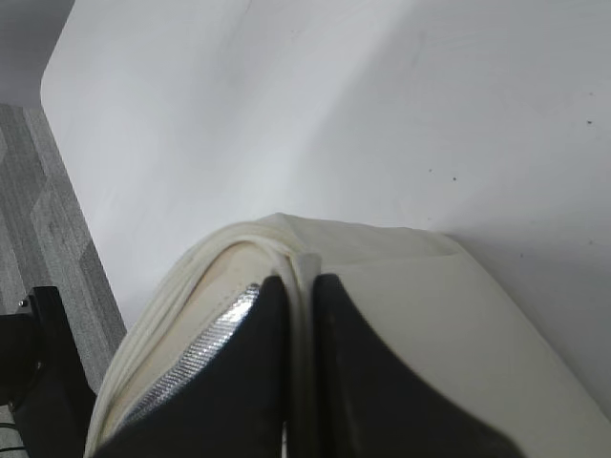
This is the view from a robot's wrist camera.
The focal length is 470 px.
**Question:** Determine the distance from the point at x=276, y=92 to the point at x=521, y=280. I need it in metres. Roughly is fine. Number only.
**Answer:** 0.17

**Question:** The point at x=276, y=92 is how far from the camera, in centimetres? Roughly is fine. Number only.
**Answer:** 28

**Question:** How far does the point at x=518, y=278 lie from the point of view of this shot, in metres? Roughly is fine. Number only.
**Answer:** 0.18

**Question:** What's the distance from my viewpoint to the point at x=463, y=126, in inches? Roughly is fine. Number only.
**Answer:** 8

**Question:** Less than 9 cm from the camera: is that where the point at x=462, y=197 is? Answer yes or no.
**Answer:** No

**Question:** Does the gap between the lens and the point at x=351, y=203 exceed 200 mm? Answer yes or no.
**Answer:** Yes

